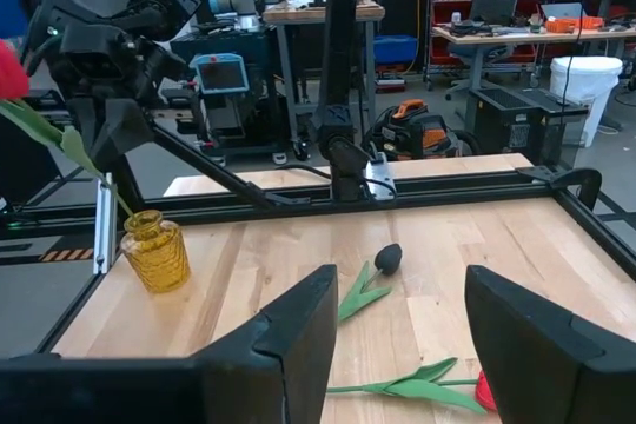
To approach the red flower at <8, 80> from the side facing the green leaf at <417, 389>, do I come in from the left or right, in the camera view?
right

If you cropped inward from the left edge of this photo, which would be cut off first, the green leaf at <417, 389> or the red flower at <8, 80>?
the red flower

